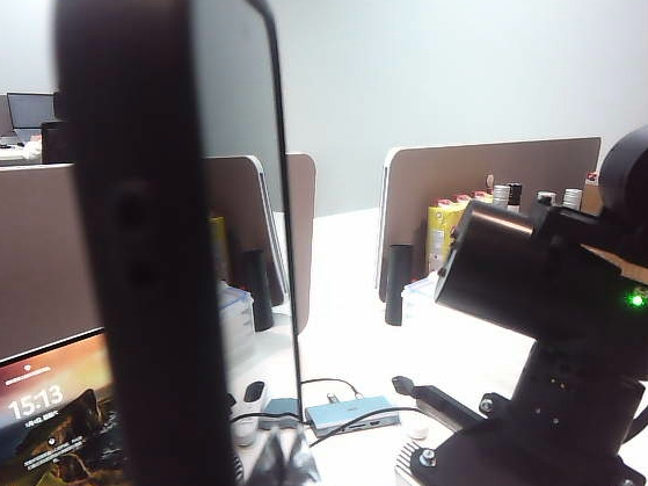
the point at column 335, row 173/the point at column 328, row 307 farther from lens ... point at column 335, row 173
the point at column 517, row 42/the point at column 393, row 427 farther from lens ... point at column 517, row 42
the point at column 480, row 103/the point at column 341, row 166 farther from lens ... point at column 341, row 166
